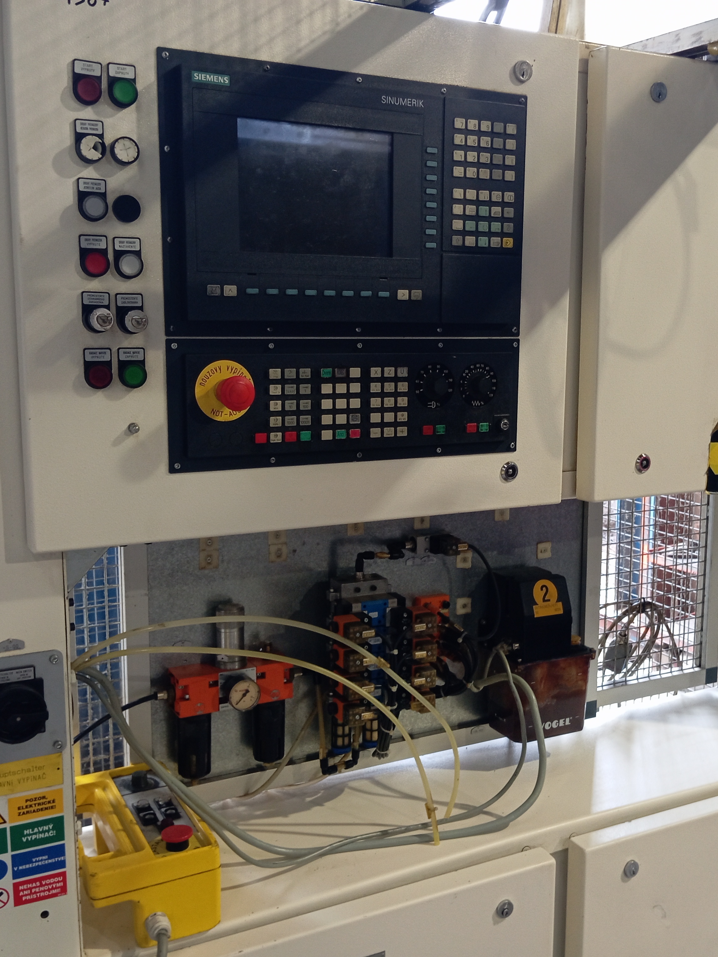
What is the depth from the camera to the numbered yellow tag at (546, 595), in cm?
177.6
